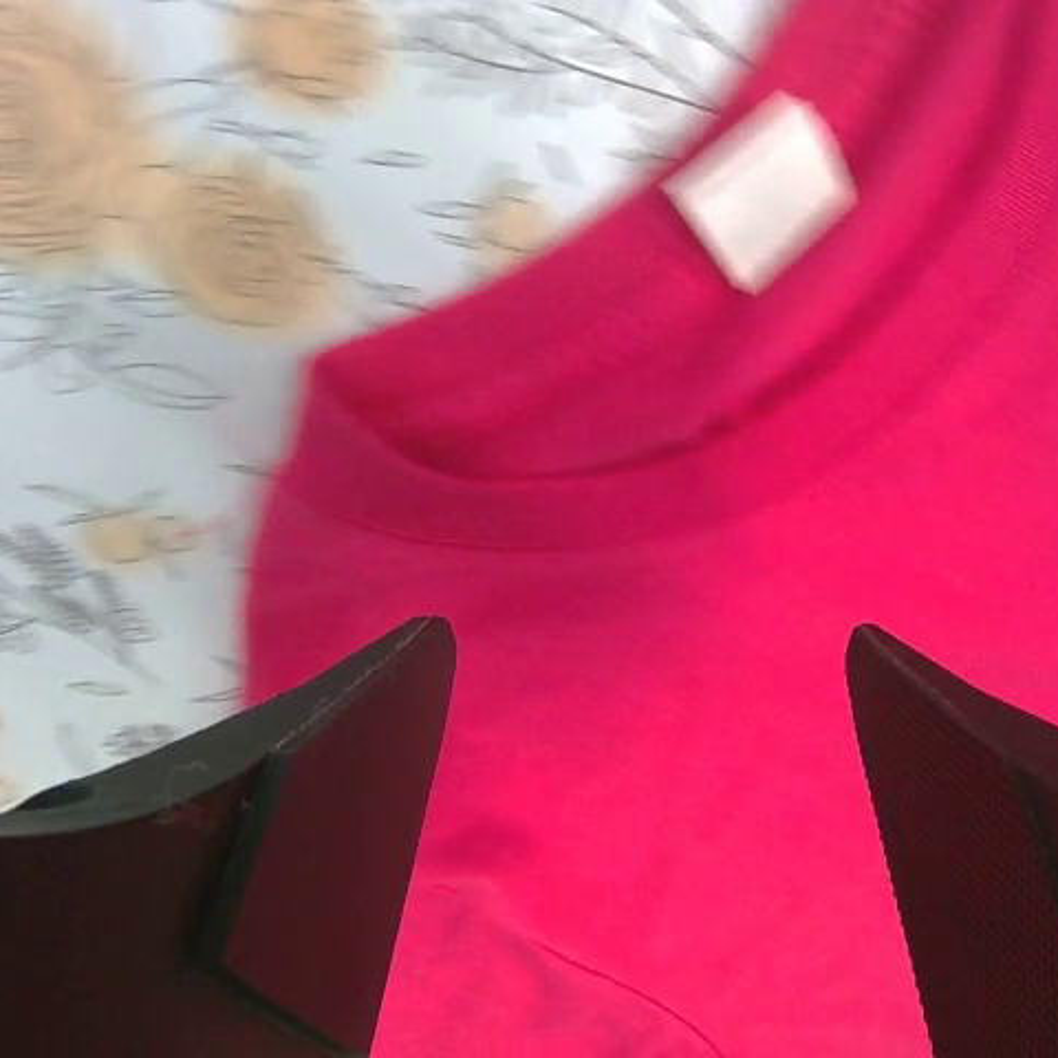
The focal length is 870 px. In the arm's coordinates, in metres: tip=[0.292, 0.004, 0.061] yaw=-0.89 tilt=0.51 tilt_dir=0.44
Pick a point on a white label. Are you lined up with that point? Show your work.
White label: at (768, 188)
Going straight down, the gripper lands at: (616, 539)
Gap right in the image ≈ 0.030 m
Gap up in the image ≈ 0.074 m
Image right, in the arm's axes = (cos(yaw), sin(yaw)) = (cos(-0.89), sin(-0.89)) = (0.629, -0.777)
Image up, in the arm's axes = (-sin(yaw), cos(yaw)) = (0.777, 0.629)
Move = gap right * image right + gap up * image up = 0.030 * (0.629, -0.777) + 0.074 * (0.777, 0.629) = (0.076, 0.023) m
Goal = tip + move = (0.292, 0.004) + (0.076, 0.023) = (0.368, 0.027) m
Length of the move = sqrt(0.076^2 + 0.023^2) = 0.079 m
Lined up (within 0.02 m)? 0.079 >= 0.02, so no
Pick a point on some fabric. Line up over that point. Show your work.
Fabric: at (1037, 428)
Going straight down, the gripper lands at: (616, 539)
Gap right in the image ≈ 0.094 m
Gap up in the image ≈ 0.024 m
Image right, in the arm's axes = (cos(yaw), sin(yaw)) = (cos(-0.89), sin(-0.89)) = (0.629, -0.777)
Image up, in the arm's axes = (-sin(yaw), cos(yaw)) = (0.777, 0.629)
Move = gap right * image right + gap up * image up = 0.094 * (0.629, -0.777) + 0.024 * (0.777, 0.629) = (0.078, -0.058) m
Goal = tip + move = (0.292, 0.004) + (0.078, -0.058) = (0.370, -0.054) m
Length of the move = sqrt(0.078^2 + (-0.058)^2) = 0.097 m
Lined up to begin with (within 0.02 m)? 0.097 >= 0.02, so no
